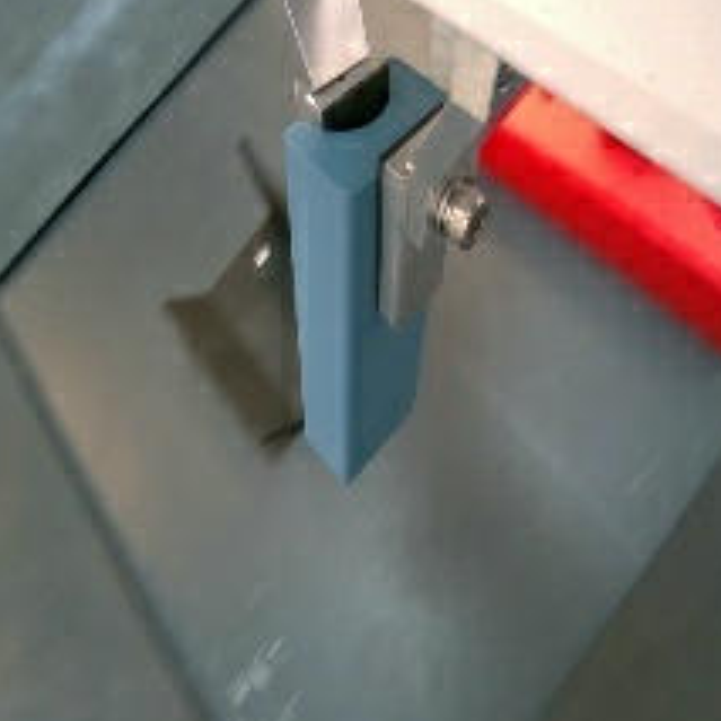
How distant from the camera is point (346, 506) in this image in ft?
1.184

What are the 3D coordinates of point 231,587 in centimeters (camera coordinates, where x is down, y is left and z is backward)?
(11.7, 8.9, -36.0)

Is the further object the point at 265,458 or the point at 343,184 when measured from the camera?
the point at 265,458

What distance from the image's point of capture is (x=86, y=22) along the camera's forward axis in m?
0.469

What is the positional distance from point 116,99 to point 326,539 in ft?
1.193

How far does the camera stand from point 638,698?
0.885ft

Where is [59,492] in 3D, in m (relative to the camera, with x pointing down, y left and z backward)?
(0.074, 0.225, -0.387)

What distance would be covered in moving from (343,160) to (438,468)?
255 mm

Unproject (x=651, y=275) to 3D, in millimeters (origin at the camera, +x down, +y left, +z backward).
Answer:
(-42, -191, -347)

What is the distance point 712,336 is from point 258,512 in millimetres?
313

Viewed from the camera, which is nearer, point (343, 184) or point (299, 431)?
point (343, 184)

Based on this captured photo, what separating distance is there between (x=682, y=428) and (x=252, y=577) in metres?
0.290

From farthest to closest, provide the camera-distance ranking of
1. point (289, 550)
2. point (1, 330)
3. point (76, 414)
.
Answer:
point (1, 330), point (76, 414), point (289, 550)

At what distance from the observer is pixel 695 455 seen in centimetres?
32.8

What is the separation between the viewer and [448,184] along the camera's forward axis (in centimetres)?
11.7

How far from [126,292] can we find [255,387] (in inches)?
6.14

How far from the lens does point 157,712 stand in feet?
1.058

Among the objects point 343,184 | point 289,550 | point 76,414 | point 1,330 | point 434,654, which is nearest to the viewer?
point 343,184

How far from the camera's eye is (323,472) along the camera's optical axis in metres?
0.371

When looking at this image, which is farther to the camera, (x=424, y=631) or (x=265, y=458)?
(x=265, y=458)

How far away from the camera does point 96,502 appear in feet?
1.306

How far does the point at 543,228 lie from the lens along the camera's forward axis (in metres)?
0.390

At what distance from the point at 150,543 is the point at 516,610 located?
25.5cm
